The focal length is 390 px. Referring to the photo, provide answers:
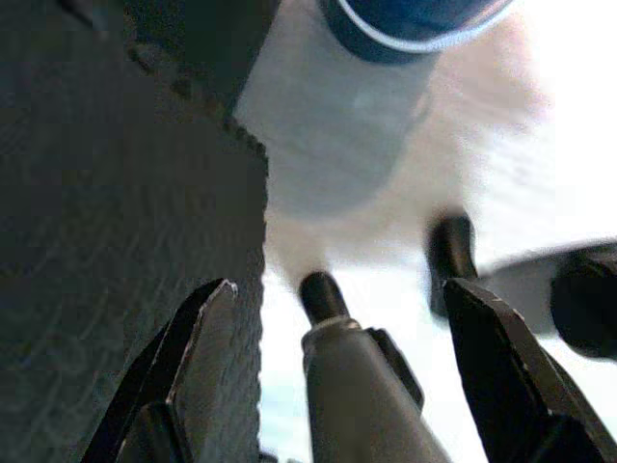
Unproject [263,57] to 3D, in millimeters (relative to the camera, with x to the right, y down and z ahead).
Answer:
(-78, -275, 627)

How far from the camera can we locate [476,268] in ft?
2.149

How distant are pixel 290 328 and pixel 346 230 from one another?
0.185 meters

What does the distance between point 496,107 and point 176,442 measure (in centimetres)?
71.8

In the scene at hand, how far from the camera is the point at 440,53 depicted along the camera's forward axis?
656 millimetres

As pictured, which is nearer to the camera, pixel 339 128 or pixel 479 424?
pixel 479 424

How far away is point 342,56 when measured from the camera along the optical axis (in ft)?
2.092

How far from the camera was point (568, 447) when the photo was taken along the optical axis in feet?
0.214

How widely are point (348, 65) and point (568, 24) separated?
0.398 m

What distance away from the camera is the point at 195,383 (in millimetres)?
80

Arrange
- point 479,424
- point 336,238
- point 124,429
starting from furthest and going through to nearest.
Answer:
point 336,238
point 479,424
point 124,429

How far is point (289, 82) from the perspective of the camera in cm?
63.1

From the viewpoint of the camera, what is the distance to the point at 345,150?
64.1cm

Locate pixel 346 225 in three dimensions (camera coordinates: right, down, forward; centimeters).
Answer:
(5.6, -0.6, 64.2)

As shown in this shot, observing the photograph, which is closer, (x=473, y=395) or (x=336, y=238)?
(x=473, y=395)

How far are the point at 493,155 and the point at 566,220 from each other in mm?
166

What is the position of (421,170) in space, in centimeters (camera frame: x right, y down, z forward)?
(18.1, -9.7, 65.0)

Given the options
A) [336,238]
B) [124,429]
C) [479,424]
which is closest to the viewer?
[124,429]

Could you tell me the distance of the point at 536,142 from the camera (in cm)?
66.1

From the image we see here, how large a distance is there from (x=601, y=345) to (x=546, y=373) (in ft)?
0.985

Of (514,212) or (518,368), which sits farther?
(514,212)

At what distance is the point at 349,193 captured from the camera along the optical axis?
64.2 centimetres

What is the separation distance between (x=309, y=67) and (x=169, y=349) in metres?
0.624
